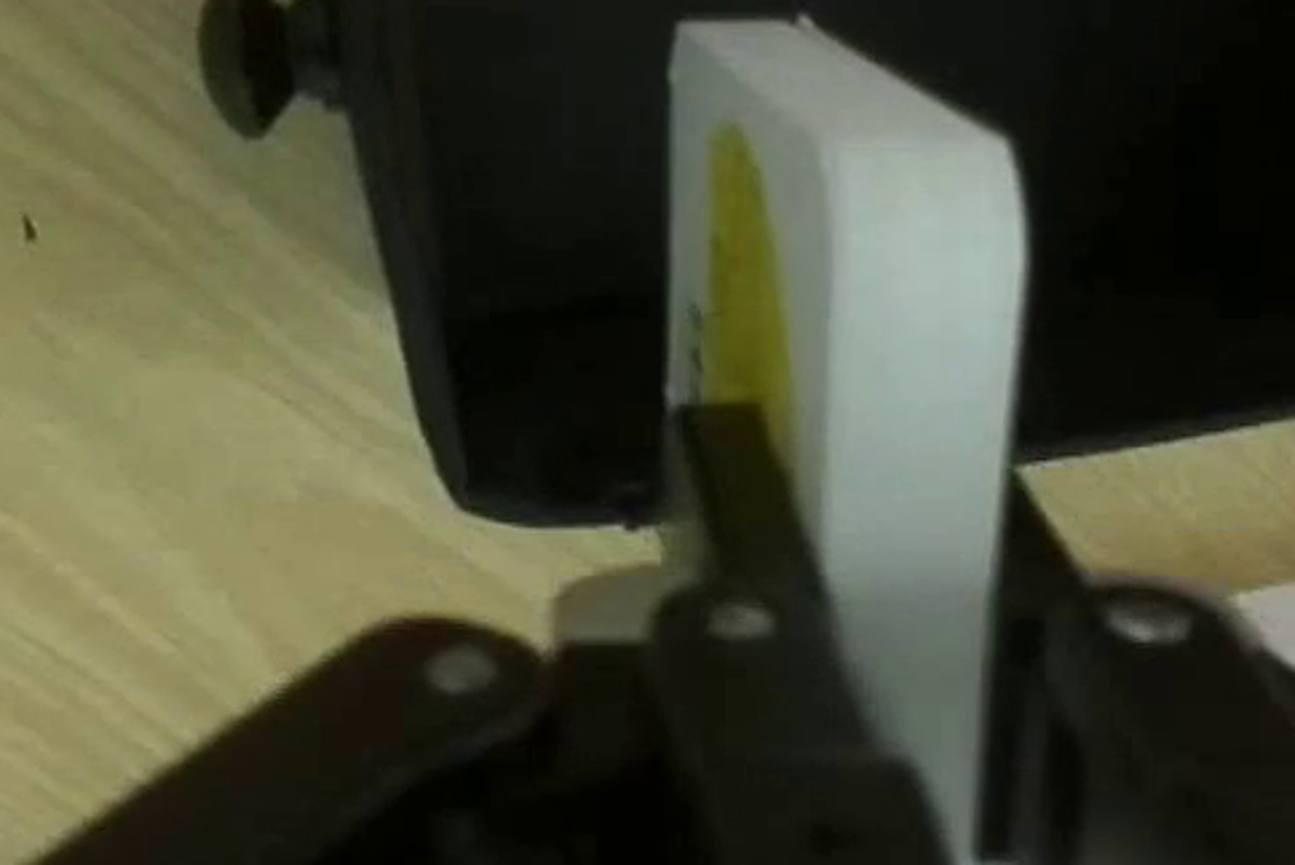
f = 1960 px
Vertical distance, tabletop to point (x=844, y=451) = 183 mm.
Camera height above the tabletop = 295 mm.
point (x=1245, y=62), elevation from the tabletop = 0 mm.
